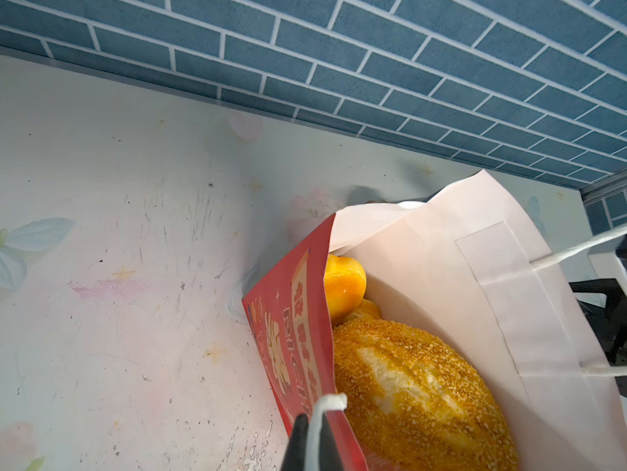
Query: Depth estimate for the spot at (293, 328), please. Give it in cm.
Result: It's roughly 15.5 centimetres from the lens.
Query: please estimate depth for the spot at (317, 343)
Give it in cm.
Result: The spot at (317, 343) sits about 12.6 centimetres away.
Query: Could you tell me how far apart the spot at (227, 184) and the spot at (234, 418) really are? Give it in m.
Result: Around 0.281 metres, point to point.
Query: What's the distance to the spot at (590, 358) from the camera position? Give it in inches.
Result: Approximately 6.3 inches.
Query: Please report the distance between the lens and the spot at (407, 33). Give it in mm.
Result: The camera is 377 millimetres from the spot at (407, 33).
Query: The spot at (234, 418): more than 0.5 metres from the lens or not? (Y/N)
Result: N.
